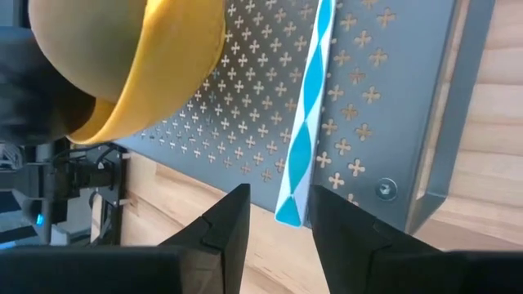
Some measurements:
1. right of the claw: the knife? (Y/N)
Y
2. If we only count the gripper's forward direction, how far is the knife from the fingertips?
24 mm
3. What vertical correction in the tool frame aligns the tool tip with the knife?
up 27 mm
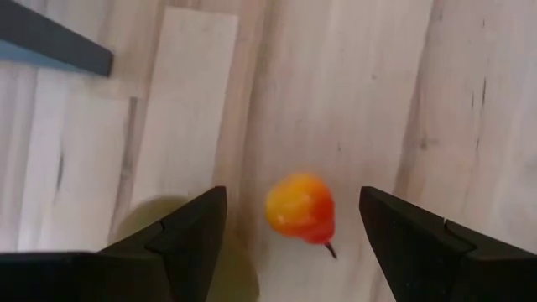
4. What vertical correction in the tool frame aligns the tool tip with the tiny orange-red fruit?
down 4 mm
